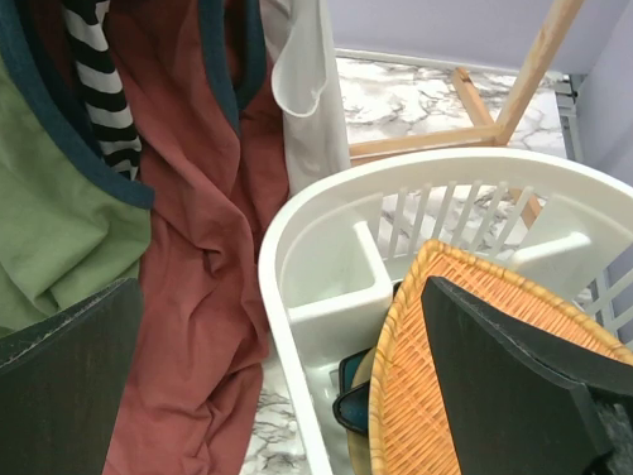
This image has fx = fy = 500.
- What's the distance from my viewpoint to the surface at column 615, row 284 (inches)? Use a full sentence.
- The surface at column 615, row 284 is at a depth of 17.2 in.
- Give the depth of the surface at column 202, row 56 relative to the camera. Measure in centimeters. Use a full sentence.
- The estimated depth of the surface at column 202, row 56 from the camera is 31.4 cm.
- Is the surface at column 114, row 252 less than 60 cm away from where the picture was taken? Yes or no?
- yes
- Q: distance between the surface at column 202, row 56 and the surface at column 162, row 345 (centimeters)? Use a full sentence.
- The surface at column 202, row 56 and the surface at column 162, row 345 are 25.6 cm apart.
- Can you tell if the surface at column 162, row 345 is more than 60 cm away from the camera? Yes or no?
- no
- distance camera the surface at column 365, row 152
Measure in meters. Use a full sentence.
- The estimated depth of the surface at column 365, row 152 from the camera is 0.579 m.
